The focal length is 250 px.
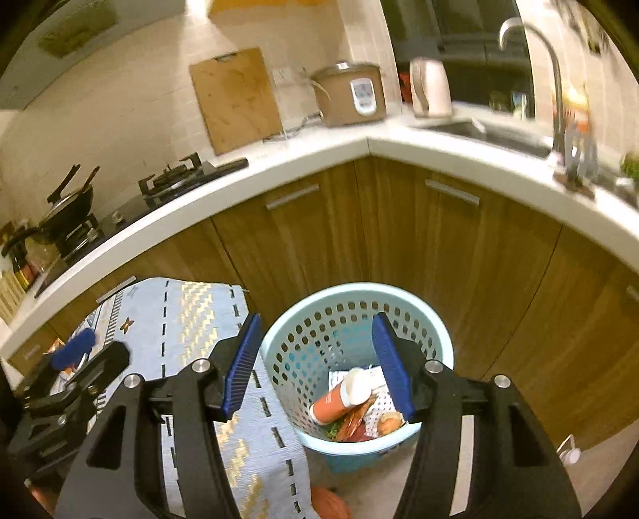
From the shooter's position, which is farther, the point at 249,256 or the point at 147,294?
the point at 249,256

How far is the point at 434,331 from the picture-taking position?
305mm

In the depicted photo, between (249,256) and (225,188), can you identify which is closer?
(225,188)

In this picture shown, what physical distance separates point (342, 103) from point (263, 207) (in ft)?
1.58

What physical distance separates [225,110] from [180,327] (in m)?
0.90

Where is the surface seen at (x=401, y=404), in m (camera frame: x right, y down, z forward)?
(0.028, 0.048, 0.069)

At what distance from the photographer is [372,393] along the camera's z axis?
15.04 inches

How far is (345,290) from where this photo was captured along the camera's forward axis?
15.98 inches

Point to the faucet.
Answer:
(558, 90)

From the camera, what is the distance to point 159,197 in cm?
56.8

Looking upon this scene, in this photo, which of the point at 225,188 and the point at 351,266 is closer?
the point at 225,188

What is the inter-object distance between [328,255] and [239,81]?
819 millimetres

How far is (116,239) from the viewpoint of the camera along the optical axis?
41.3 cm

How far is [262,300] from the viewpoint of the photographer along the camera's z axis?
0.68m

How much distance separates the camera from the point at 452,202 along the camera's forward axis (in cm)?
46.8

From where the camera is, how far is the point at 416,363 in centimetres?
7.9

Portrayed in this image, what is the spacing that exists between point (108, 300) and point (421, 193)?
2.609 feet

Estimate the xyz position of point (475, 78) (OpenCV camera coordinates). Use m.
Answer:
(0.644, -0.745, 0.638)
